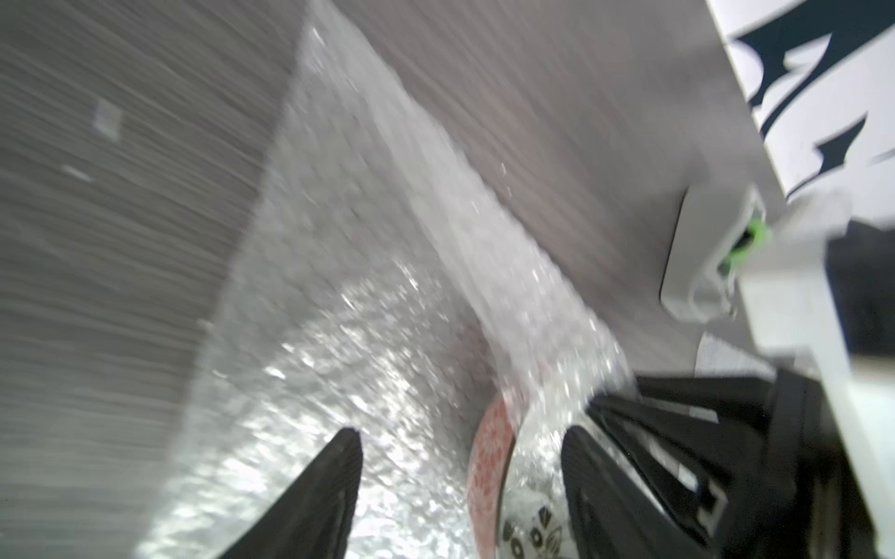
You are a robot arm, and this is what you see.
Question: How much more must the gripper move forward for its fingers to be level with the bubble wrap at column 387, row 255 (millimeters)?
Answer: 69

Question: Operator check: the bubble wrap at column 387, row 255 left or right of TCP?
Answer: left

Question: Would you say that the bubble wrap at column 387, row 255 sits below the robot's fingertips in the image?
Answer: no

